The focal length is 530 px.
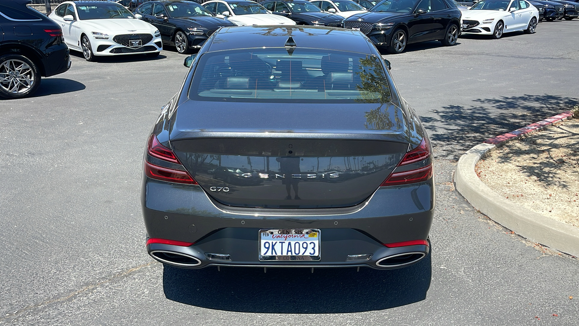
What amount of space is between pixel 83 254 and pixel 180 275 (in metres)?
0.84

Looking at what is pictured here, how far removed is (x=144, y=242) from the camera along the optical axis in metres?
4.39

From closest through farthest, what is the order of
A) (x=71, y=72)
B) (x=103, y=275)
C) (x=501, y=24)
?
(x=103, y=275)
(x=71, y=72)
(x=501, y=24)

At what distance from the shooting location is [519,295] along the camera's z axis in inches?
145

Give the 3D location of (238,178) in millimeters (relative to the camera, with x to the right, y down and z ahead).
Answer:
(-296, 89, 3105)

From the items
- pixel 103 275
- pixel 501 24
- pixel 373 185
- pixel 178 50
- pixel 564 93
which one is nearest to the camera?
pixel 373 185

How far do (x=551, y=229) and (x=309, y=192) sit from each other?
2331mm

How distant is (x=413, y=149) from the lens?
3.26 meters

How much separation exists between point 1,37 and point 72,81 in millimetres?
2225

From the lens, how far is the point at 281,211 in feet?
10.4

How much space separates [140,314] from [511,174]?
13.7 feet

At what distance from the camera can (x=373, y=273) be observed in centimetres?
401

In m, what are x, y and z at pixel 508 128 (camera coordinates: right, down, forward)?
(3.25, -0.51, 7.89)

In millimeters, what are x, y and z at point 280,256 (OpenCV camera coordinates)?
(-54, 565, 3225)

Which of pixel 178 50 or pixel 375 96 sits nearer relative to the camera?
pixel 375 96

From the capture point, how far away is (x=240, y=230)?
125 inches

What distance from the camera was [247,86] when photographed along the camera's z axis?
397 cm

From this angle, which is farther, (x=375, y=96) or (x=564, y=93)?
(x=564, y=93)

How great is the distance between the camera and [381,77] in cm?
422

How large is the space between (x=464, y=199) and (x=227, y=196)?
306 centimetres

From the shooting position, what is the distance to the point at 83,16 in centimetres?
1508

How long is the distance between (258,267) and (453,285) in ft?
4.82

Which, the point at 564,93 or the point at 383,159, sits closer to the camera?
the point at 383,159
